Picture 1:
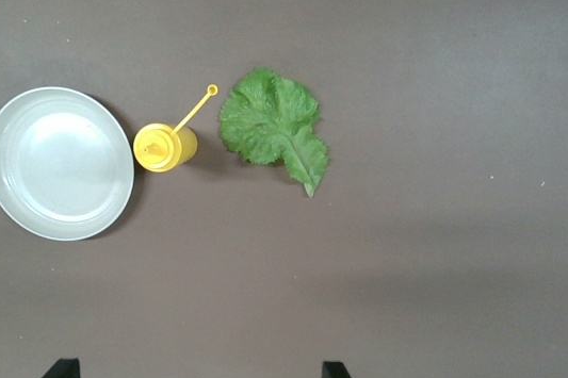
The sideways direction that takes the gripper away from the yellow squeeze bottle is right.
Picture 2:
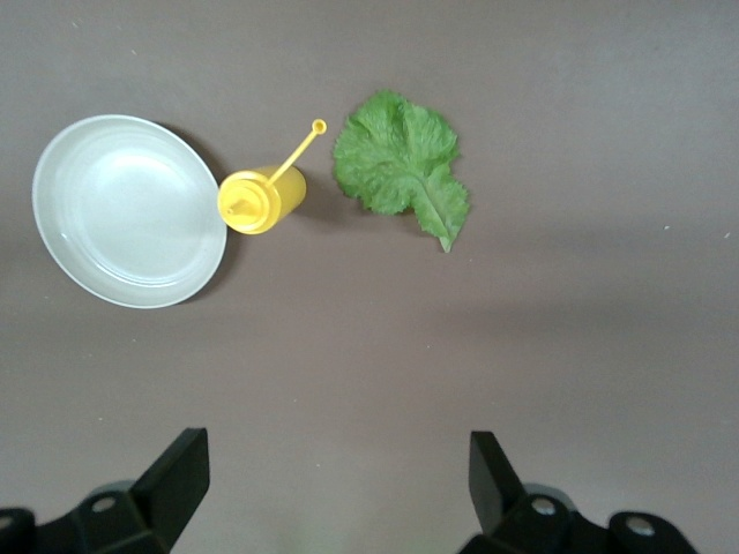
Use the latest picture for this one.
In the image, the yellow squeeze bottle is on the left.
